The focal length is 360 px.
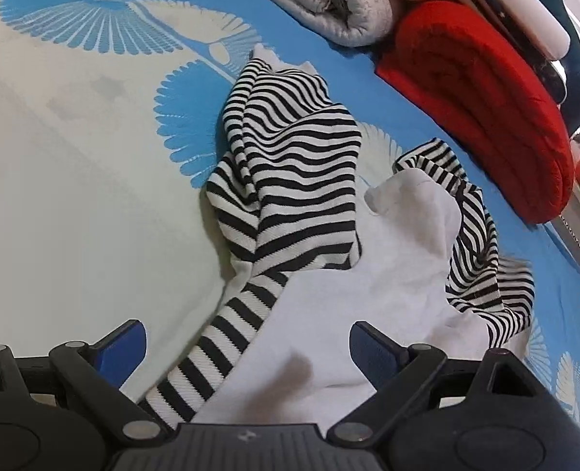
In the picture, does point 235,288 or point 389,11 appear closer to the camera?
point 235,288

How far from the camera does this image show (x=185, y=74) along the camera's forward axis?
0.341 meters

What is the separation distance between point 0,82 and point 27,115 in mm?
55

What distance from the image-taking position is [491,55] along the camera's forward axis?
54.7 centimetres

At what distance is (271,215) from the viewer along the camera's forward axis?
244 millimetres

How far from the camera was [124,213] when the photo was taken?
0.225 metres

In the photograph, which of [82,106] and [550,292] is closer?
[82,106]

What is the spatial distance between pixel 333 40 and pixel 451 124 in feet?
0.987

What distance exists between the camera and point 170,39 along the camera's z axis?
365 mm

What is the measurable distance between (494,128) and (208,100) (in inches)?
24.15

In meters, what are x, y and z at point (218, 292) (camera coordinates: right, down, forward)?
(-0.047, 0.038, 0.233)

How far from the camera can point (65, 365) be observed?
7.5 cm

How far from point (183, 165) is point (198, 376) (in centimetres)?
16.6

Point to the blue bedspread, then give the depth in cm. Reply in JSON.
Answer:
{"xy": [403, 108], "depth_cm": 63.9}

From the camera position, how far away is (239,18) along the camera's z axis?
489mm

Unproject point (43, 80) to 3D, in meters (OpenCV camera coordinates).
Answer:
(-0.210, -0.137, 0.239)

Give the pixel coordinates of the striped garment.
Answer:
[292, 167]

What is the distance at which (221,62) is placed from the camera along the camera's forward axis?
388mm

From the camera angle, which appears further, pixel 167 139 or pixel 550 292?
pixel 550 292
